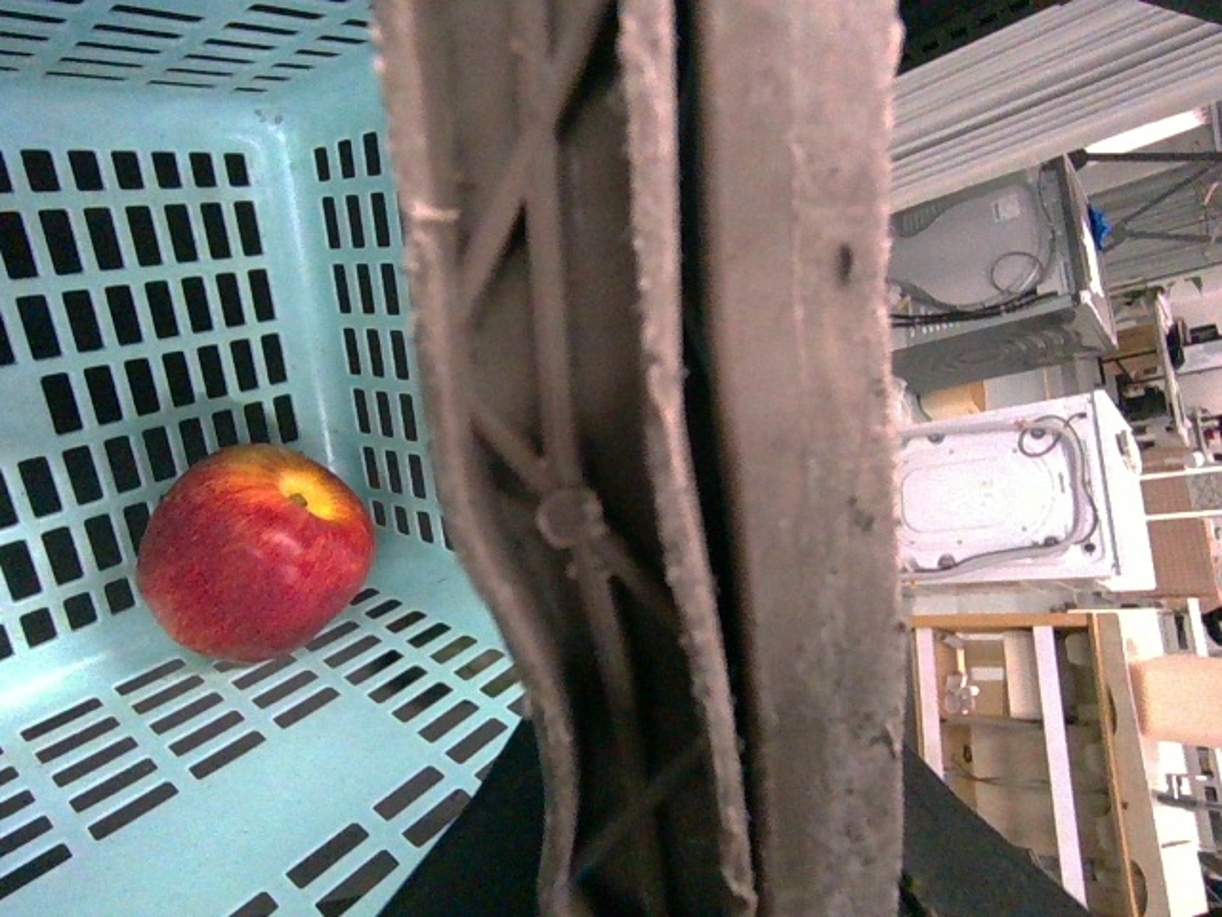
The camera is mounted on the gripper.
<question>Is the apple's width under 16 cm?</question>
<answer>yes</answer>
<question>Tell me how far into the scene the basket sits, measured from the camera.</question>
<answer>about 29.3 cm</answer>
